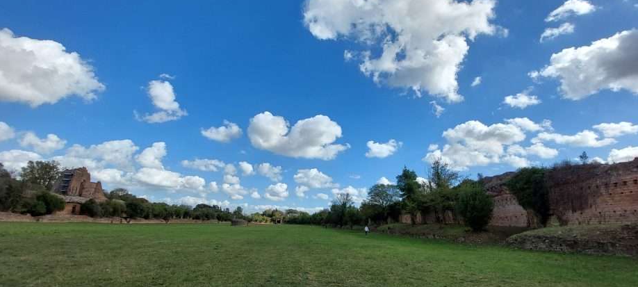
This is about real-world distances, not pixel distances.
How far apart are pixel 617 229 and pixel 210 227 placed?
52317 mm

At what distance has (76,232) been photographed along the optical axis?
85.7 ft

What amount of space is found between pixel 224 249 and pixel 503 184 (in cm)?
3099

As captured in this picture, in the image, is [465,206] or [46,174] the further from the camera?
[46,174]

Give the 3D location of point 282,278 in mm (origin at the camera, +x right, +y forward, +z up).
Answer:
(-1067, 9703, -3970)

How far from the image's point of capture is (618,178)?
70.6 ft

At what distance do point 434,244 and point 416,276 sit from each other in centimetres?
1714

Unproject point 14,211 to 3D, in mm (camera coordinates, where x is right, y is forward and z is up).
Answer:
(-45991, 50160, -10313)

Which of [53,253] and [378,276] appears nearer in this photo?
[378,276]

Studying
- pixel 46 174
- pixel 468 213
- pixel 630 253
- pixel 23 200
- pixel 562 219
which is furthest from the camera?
pixel 46 174

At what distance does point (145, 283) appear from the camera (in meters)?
8.45

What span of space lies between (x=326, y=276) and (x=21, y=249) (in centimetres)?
1312

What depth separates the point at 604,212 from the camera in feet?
71.7

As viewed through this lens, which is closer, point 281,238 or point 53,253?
point 53,253

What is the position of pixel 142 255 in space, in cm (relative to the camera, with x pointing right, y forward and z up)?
(-737, 1384, -469)

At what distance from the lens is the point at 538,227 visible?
2801cm

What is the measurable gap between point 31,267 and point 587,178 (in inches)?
1235

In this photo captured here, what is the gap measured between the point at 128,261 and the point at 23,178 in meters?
79.7

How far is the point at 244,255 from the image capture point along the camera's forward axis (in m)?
15.1

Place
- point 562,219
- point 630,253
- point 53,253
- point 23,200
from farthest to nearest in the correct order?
point 23,200 → point 562,219 → point 630,253 → point 53,253

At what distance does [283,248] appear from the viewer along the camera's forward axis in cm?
1914

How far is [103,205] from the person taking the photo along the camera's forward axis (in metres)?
65.5

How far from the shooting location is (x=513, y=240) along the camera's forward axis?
23.1 metres
